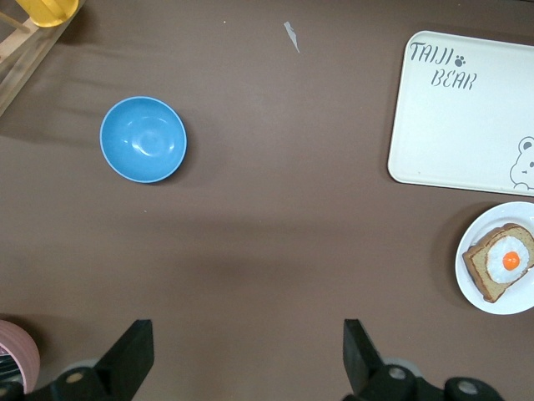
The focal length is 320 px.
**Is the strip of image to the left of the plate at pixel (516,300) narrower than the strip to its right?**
No.

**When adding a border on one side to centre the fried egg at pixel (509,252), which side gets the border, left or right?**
Right.

